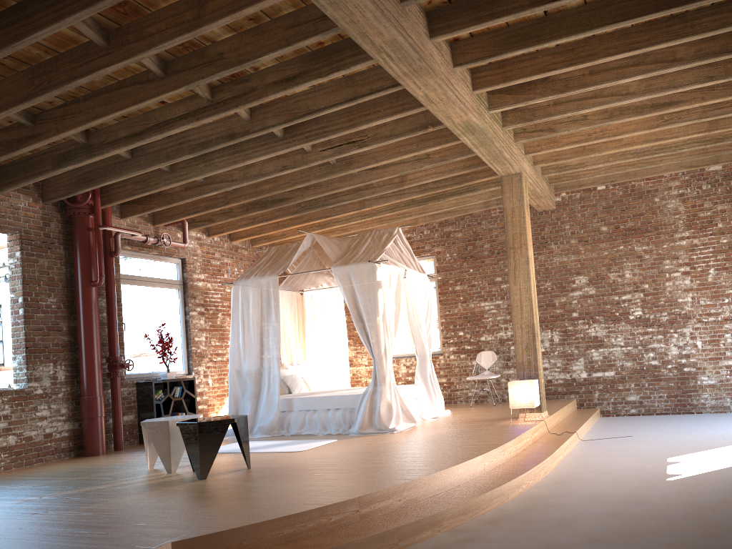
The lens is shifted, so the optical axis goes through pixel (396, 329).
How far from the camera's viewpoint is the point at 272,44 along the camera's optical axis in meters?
4.87

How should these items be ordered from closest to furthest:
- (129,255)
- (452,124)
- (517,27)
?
(517,27), (452,124), (129,255)

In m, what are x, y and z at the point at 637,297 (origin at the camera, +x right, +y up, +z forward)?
(3.76, 0.50, 9.89)

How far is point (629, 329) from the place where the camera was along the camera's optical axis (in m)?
9.93

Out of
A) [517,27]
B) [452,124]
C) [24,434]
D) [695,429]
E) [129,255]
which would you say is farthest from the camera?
[129,255]

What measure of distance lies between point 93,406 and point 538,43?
6.33 metres

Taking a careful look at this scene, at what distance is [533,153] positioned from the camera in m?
8.17

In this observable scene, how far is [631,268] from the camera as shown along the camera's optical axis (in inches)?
391

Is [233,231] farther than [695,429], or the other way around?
[233,231]

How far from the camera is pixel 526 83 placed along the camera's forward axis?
644cm

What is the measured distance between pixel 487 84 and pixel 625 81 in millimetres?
1359

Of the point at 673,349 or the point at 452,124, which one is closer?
the point at 452,124

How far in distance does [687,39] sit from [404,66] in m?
2.49

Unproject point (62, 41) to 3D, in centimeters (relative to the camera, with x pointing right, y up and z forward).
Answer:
(-257, 220, 482)

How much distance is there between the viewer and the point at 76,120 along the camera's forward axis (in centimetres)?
572

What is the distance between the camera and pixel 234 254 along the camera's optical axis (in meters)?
10.9

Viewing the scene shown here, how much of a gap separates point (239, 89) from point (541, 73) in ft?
9.06

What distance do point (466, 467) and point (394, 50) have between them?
3278mm

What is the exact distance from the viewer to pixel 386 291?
317 inches

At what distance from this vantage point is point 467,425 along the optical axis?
774 centimetres

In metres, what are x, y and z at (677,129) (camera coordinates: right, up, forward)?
(3.55, 2.54, 8.02)

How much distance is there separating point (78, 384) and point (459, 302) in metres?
6.10

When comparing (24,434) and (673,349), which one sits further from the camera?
(673,349)
